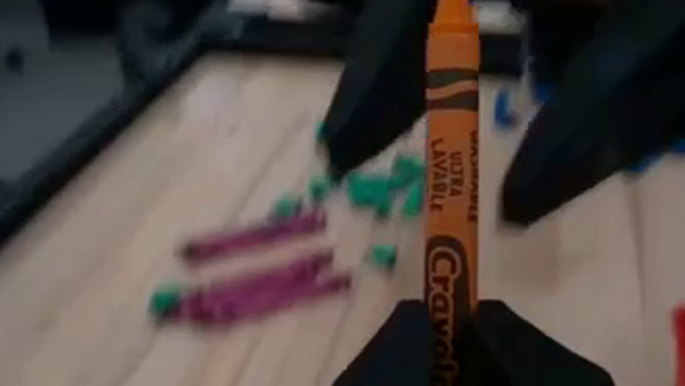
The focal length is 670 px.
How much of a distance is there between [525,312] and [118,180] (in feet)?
0.991

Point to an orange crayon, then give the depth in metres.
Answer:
[446, 195], 0.104 metres

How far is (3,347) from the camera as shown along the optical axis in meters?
0.367

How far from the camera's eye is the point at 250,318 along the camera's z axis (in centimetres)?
37.2

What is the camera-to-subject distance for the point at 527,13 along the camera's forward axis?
0.608ft

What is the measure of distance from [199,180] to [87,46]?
8.762 ft

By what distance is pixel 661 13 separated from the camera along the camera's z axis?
0.410ft

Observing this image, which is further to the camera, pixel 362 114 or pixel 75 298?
pixel 75 298

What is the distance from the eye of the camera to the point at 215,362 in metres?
0.349

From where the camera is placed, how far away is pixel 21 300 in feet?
1.302

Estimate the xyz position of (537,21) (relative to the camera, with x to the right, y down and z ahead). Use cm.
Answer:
(5.5, -4.8, 18.6)

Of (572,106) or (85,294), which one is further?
(85,294)

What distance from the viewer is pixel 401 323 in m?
0.092

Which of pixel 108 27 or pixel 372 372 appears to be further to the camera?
pixel 108 27

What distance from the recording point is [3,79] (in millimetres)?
2665

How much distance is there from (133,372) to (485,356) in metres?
0.297

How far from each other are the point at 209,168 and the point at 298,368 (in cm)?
20.9

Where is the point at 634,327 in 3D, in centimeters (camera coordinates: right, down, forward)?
(15.9, 7.3, 34.7)
